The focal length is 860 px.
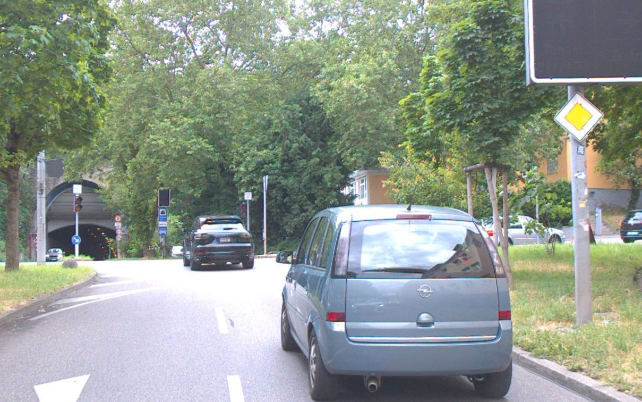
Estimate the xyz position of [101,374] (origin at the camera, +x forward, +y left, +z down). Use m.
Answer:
(8.20, 2.13, 1.60)

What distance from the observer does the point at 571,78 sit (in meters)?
10.2

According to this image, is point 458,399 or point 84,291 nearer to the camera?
point 458,399

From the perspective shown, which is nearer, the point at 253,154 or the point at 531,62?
the point at 531,62

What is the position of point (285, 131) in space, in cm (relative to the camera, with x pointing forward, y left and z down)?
(4764, 197, -366)

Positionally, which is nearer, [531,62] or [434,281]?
[434,281]

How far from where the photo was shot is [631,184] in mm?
59848

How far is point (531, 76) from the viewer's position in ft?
33.1

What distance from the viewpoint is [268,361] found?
355 inches

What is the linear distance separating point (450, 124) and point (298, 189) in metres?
32.1

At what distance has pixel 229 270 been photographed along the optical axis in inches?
1041

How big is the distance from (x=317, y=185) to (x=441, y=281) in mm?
41631

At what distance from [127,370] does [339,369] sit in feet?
9.72

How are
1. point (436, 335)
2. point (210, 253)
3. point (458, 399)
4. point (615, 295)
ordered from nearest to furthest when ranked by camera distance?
1. point (436, 335)
2. point (458, 399)
3. point (615, 295)
4. point (210, 253)

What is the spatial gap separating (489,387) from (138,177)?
51687mm

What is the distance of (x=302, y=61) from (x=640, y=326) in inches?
1671

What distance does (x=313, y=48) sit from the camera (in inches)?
2033

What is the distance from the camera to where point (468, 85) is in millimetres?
14798

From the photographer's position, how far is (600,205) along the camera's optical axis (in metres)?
60.1

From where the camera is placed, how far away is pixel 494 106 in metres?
14.8

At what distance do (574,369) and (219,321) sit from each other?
573cm

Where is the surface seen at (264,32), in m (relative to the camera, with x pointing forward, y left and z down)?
(57.68, 3.81, -10.79)

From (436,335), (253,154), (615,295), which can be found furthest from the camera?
(253,154)
